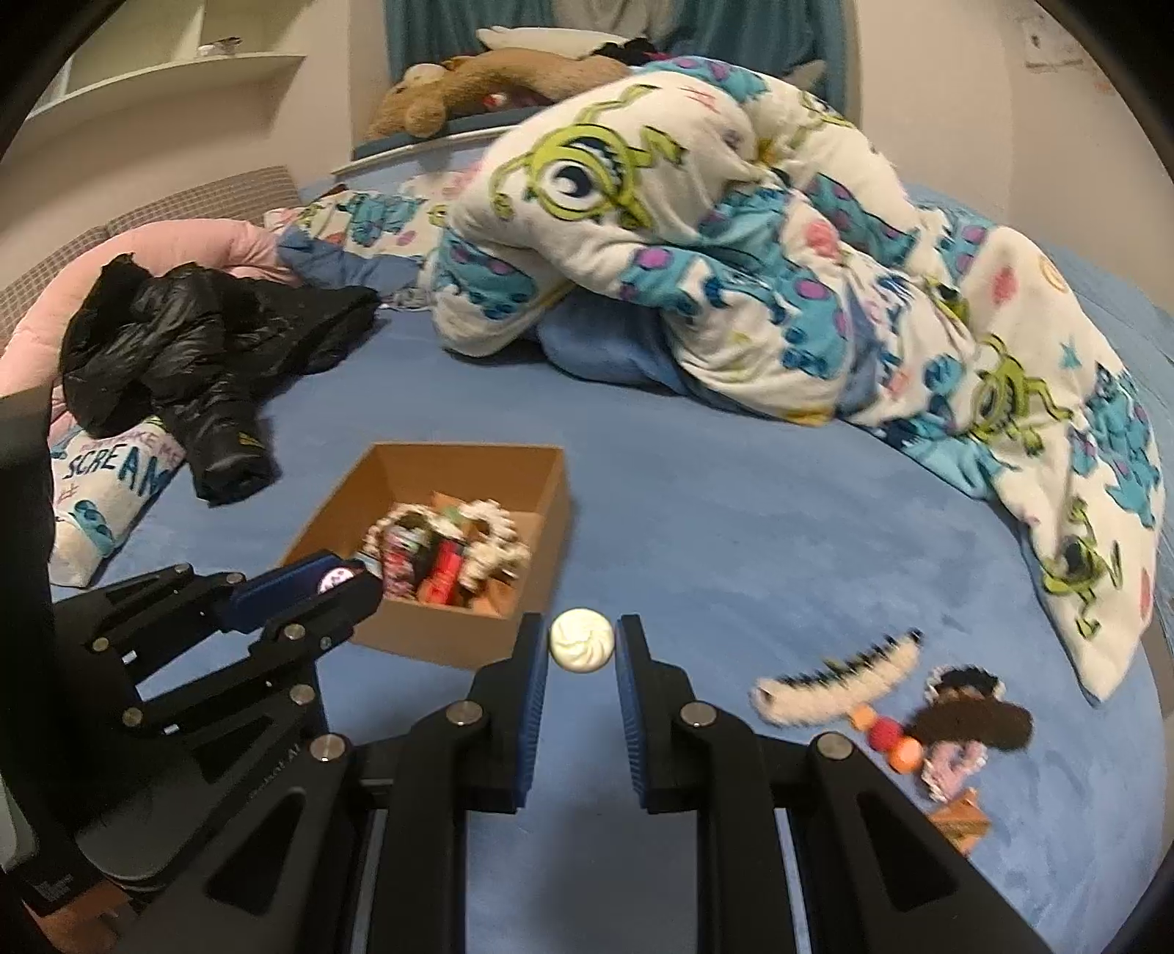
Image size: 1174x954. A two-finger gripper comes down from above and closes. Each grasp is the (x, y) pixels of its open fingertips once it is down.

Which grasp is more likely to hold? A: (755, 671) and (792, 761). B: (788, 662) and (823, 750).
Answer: B

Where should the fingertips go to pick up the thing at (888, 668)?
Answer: [[828, 661], [852, 727]]

